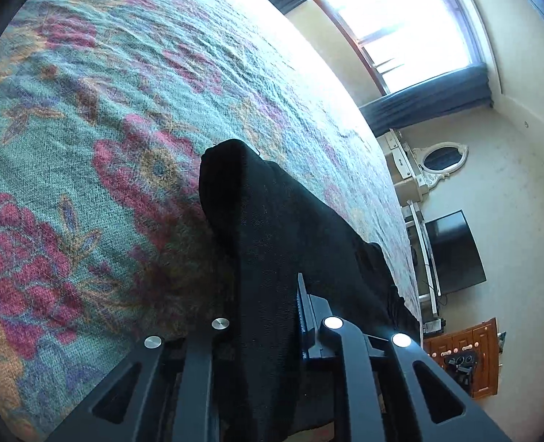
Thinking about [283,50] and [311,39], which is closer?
[283,50]

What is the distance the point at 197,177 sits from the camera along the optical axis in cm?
13.1

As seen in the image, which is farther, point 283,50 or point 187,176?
point 283,50

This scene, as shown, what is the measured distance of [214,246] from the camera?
0.413 feet

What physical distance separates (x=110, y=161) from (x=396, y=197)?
148.5 cm

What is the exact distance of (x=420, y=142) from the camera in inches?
105.52

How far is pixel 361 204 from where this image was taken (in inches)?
16.78

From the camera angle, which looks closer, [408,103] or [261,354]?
[261,354]

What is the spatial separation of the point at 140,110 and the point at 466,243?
2432mm

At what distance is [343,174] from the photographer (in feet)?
1.278

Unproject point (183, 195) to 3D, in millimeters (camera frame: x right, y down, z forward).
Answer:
(-51, -15, 120)

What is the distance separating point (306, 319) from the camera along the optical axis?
0.282ft

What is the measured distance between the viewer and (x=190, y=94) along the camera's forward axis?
5.83 inches

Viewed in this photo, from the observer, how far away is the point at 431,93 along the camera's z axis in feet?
7.202

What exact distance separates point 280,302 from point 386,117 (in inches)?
135.67

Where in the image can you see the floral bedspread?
(94, 126)

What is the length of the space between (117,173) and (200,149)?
6.4cm

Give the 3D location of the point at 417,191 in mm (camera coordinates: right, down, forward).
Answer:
(1752, -363, 2250)
